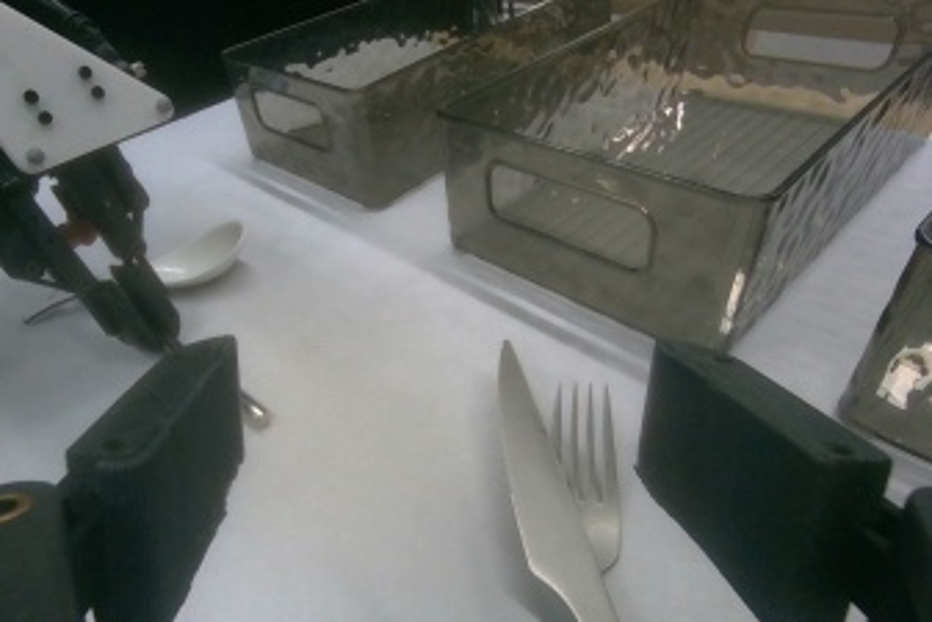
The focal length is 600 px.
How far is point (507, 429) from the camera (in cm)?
21.0
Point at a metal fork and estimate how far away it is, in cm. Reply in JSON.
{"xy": [595, 490], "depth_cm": 20.8}
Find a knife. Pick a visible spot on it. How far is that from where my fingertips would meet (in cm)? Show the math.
Where the fingertips would meet: at (433, 367), depth ≈ 11.2 cm
Knife: at (560, 557), depth ≈ 17.7 cm
Ahead = object depth − fingertip depth = 17.7 − 11.2 = 6.5 cm
Right of the fingertips ≈ 4.3 cm
Down from the fingertips ≈ 6.0 cm
Distance = √(ahead² + right² + down²) = √(6.5² + 4.3² + 6.0²) = 9.8 cm
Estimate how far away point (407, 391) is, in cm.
25.6
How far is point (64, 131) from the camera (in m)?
0.209
